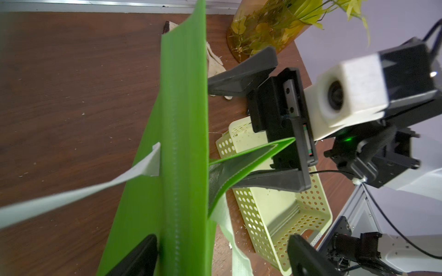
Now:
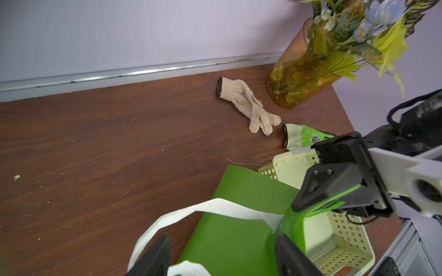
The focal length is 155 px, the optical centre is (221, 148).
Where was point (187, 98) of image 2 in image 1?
[119, 45]
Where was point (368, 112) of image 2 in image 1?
hidden
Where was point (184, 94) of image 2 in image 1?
[115, 40]
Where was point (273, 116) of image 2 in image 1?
hidden
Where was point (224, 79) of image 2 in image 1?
[172, 24]
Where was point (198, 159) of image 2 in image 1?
[140, 126]
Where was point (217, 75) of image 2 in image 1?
[163, 19]
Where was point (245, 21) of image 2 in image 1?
out of view
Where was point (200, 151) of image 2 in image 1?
[142, 116]
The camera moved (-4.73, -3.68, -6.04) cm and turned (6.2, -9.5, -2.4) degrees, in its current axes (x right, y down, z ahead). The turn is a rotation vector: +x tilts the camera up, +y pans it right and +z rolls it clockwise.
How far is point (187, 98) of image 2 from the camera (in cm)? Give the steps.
Match in image 1: (119, 45)
Lens distortion: small, but non-square pixels can throw off triangulation
Estimated depth ≈ 41.7 cm
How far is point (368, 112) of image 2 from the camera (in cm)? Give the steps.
Match in image 1: hidden, so can't triangulate
Estimated depth ≈ 61.5 cm
